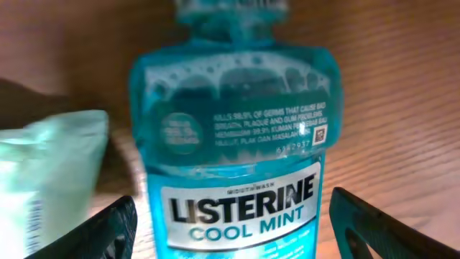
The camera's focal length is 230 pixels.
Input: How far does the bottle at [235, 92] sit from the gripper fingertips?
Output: 0.054 m
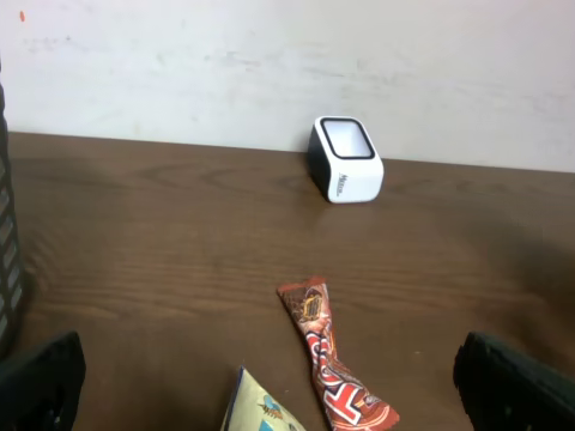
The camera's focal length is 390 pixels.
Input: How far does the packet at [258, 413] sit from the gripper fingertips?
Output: 0.181 m
